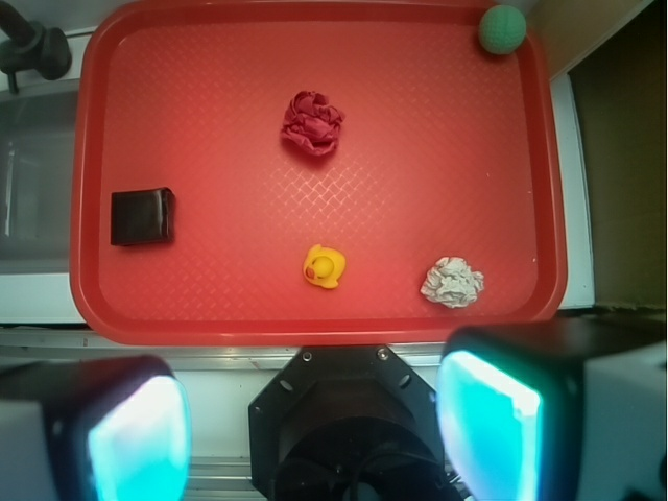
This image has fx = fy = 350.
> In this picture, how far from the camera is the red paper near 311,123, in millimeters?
The red paper near 311,123 sits about 279 mm away.
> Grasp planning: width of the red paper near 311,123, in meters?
That'd be about 0.050 m.
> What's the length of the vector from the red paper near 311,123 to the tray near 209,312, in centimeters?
Just about 17.7 cm.
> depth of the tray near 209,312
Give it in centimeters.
I'd estimate 28.6 cm.
